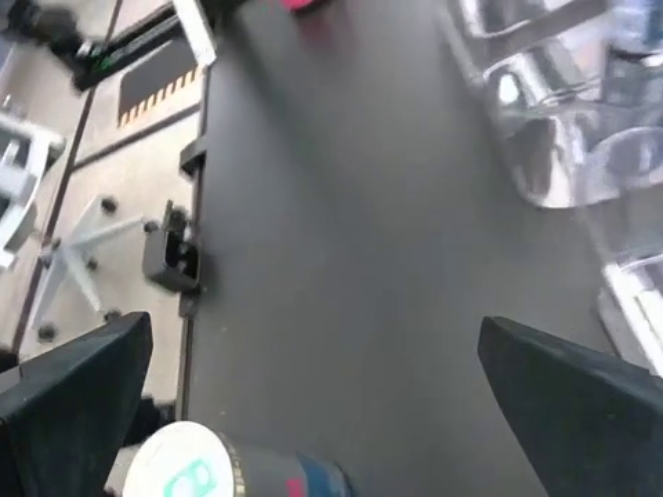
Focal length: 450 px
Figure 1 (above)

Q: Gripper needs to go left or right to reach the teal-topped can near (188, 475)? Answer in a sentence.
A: To line up with the teal-topped can near (188, 475), the gripper must shift left.
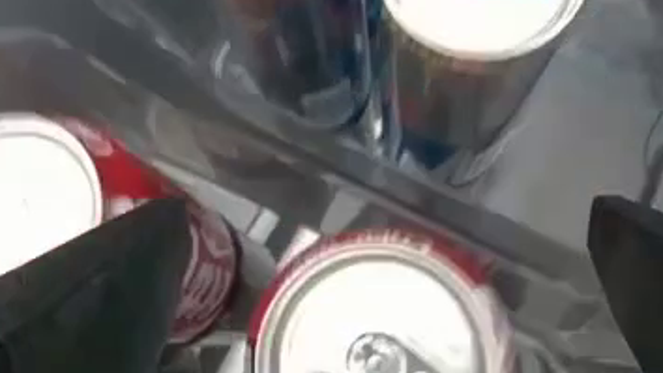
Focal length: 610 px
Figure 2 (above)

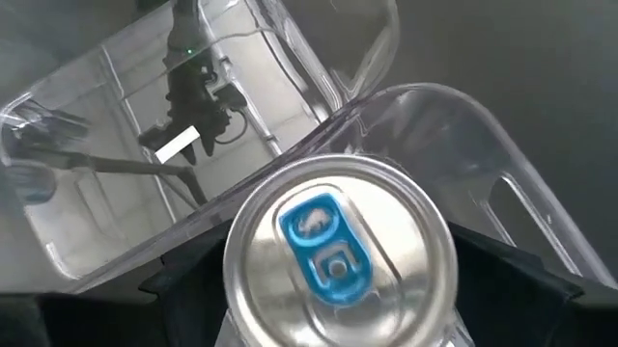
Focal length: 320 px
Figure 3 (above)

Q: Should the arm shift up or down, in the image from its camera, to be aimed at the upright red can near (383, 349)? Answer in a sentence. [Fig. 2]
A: For pointing at the upright red can near (383, 349), the required shift in the wrist image is down.
